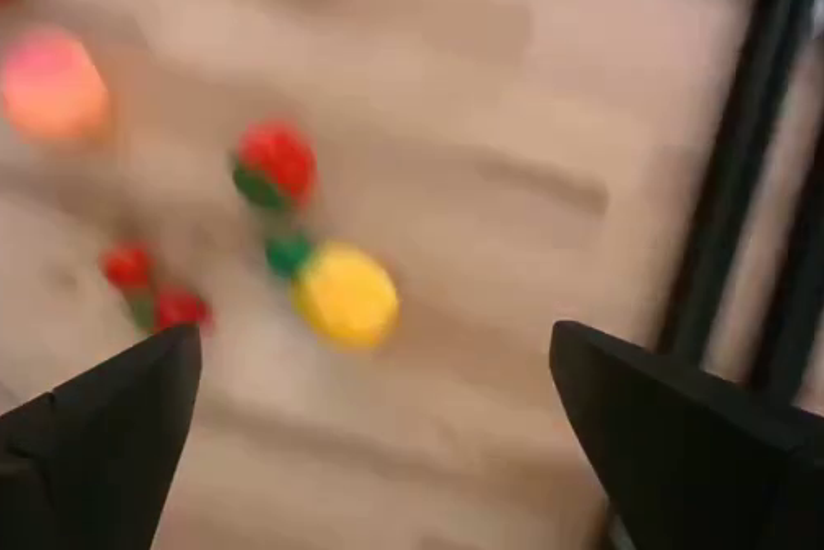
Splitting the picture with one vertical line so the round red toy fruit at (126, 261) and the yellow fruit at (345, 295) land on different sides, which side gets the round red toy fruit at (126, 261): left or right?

left

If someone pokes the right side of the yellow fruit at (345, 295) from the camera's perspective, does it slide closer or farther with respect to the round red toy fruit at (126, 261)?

closer

